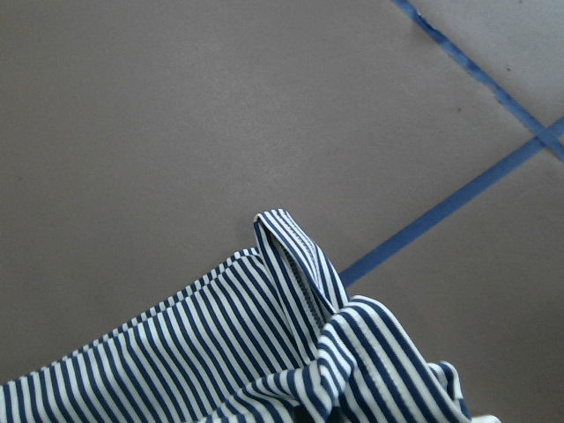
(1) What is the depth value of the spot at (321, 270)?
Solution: 23.2cm
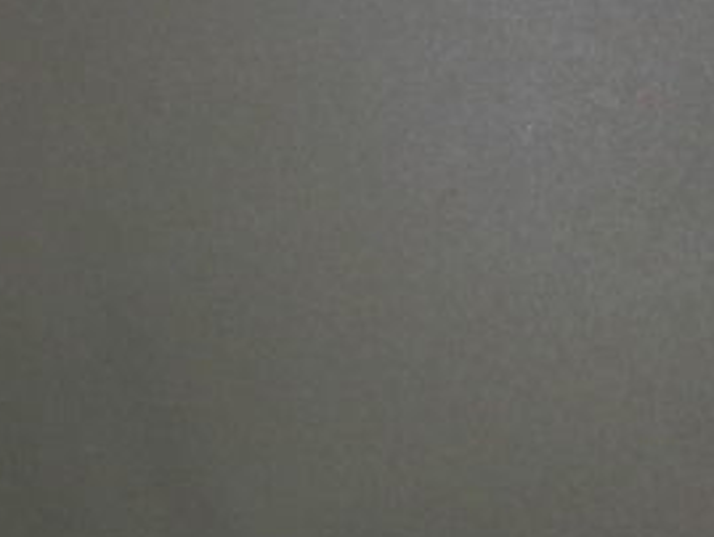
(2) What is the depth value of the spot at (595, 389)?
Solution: 24.5cm
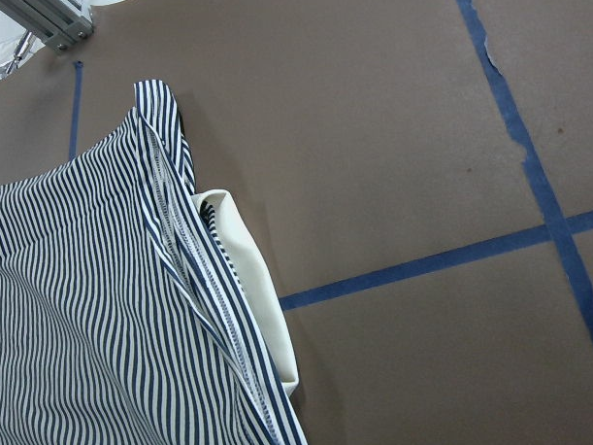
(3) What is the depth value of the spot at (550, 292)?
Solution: 23.8cm
